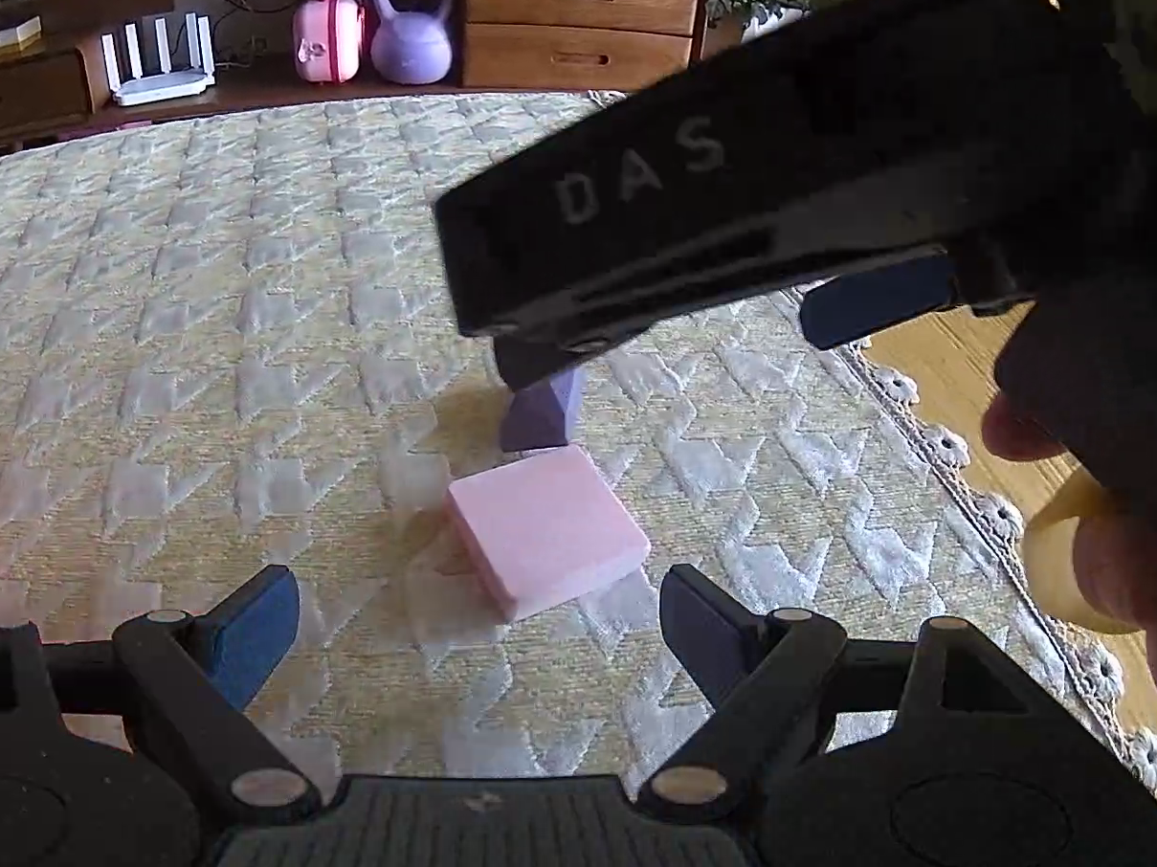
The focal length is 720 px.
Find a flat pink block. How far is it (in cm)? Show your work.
Location: (546, 539)
Edges: (470, 557), (620, 501)
Size in pixels = √((620 - 470)² + (557 - 501)²) = 160 px
Physical size ≈ 4.3 cm
Distance = focal length × physical size / size in pixels = 720 × 4.3 / 160 = 19.4 cm
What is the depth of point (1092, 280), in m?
0.067
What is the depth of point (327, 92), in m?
1.412
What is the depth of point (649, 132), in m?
0.072
